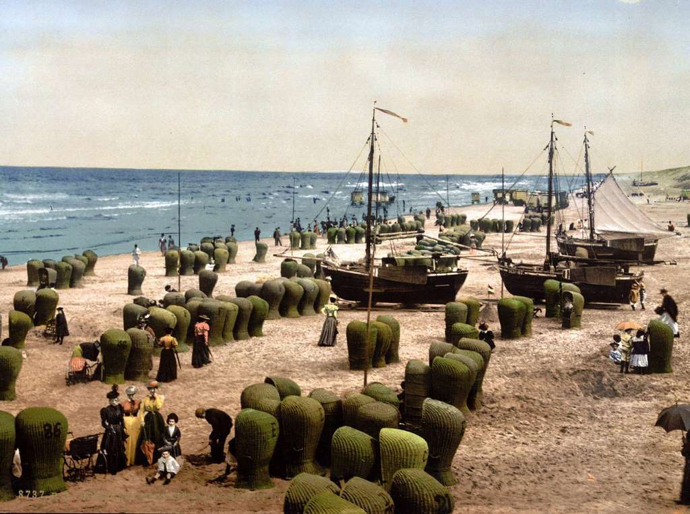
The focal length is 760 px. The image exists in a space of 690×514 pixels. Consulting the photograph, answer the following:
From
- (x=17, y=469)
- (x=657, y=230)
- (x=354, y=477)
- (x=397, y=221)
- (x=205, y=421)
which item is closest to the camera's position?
(x=354, y=477)

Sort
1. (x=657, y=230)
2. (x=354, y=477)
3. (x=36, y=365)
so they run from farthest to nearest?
(x=657, y=230), (x=36, y=365), (x=354, y=477)

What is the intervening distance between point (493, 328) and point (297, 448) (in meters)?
13.8

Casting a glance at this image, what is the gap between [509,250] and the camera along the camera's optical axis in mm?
50062

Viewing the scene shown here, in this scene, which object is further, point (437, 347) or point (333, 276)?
point (333, 276)

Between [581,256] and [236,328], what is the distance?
21.4 metres

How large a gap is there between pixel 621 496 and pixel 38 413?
30.8ft

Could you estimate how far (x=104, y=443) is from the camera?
13008 millimetres

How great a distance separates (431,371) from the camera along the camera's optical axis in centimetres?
1504

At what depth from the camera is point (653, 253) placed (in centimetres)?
4316

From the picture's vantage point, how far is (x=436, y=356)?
16578 mm

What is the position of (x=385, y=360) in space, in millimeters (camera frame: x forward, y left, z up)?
(20547, -1078, -2771)

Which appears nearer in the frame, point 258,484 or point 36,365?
point 258,484

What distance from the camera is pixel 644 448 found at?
14.5m

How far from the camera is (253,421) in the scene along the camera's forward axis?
12.4 metres

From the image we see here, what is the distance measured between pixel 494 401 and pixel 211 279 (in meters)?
15.3

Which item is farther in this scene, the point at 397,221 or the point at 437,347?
the point at 397,221

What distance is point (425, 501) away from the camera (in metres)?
10.2

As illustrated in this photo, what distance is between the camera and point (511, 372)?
64.5 ft

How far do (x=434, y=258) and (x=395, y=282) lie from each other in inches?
90.0

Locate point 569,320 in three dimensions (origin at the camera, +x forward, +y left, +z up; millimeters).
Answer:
(24797, -7268, -2055)

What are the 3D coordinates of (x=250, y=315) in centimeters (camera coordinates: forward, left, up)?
(2355, 292, -181)

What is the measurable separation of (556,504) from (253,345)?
1230 cm
